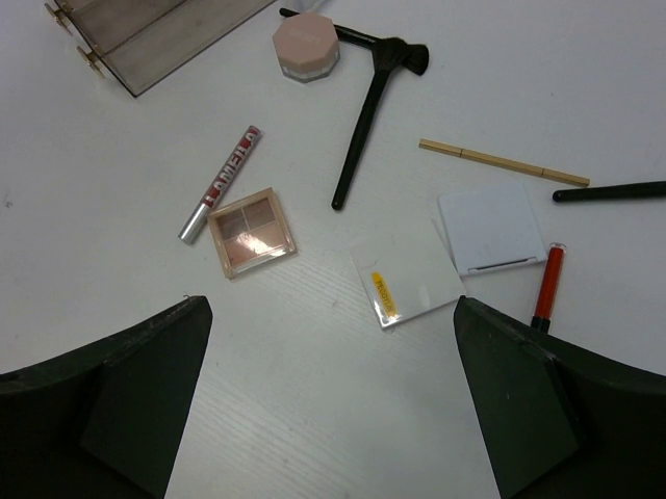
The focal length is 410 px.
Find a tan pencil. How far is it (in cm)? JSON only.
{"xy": [503, 162], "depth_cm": 37.0}
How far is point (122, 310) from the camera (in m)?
0.38
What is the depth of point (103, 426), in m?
0.08
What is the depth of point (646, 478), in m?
0.06
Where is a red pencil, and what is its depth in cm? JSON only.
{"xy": [546, 282], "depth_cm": 32.9}
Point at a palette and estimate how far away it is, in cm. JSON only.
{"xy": [251, 230], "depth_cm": 37.7}
